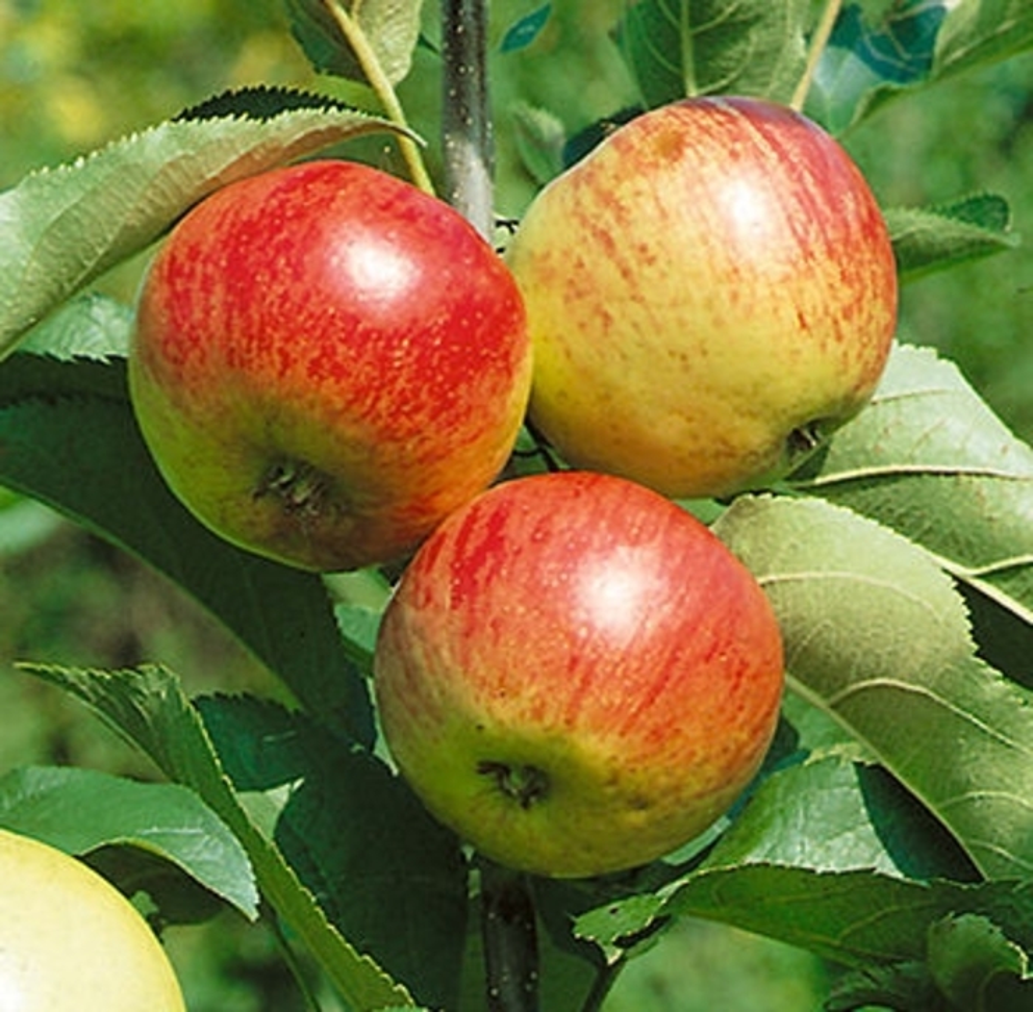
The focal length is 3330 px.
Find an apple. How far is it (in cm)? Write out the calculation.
Pixel: (326, 365)
Opposite edges: (276, 170), (379, 559)
Size in the image = sqrt((379 - 276)^2 + (559 - 170)^2) = 402 px
Real size ≈ 7.0 cm
Depth = focal length * real size / size in the image = 3330 * 7.0 / 402 = 58.0 cm
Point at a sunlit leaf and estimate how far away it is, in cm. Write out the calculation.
Pixel: (949, 233)
Opposite edges: (893, 247), (1010, 220)
Size in the image = sqrt((1010 - 893)^2 + (247 - 220)^2) = 120 px
Real size ≈ 2.4 cm
Depth = focal length * real size / size in the image = 3330 * 2.4 / 120 = 66.6 cm
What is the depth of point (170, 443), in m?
0.584
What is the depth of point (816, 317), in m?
0.590
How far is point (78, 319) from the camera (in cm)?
65.0
